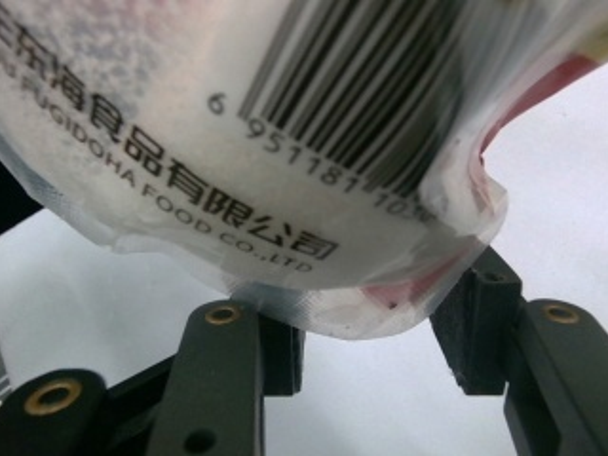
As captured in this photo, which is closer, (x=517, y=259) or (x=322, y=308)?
(x=322, y=308)

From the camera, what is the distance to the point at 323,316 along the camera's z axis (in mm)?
72

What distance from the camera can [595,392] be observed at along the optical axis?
51mm

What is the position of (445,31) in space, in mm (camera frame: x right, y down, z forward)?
(14, -19, 40)

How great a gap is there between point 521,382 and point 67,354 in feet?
0.798

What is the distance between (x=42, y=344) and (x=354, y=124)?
0.875 ft

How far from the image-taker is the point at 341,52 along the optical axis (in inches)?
1.65

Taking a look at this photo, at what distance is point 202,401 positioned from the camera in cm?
5.5

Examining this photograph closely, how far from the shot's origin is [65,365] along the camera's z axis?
0.763ft

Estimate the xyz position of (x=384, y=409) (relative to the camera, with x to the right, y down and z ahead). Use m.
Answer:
(0.034, 0.076, 0.170)

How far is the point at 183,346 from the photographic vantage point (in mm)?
66

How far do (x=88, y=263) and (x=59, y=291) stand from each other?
0.077ft

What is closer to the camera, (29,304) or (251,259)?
(251,259)

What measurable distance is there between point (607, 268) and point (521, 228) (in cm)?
4.2

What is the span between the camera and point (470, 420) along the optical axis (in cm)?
15.7

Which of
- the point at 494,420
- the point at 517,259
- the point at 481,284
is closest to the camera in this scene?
the point at 481,284

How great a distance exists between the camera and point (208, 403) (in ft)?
0.180
